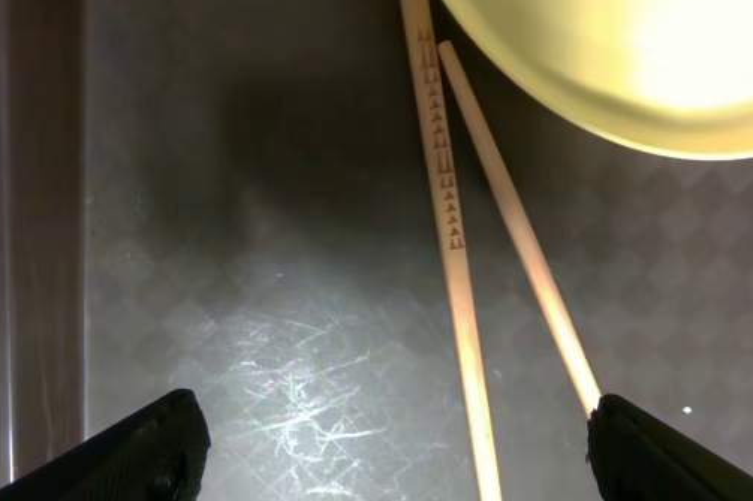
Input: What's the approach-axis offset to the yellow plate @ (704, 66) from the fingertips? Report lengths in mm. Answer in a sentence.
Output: In the gripper's forward direction, the gap from the tips to the yellow plate @ (704, 66) measures 86 millimetres.
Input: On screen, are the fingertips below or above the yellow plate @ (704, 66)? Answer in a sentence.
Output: The fingertips appear below the yellow plate @ (704, 66) in the picture.
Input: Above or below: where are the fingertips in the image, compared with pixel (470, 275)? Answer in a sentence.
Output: In the image, the fingertips are below pixel (470, 275).
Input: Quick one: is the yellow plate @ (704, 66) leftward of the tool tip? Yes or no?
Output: no
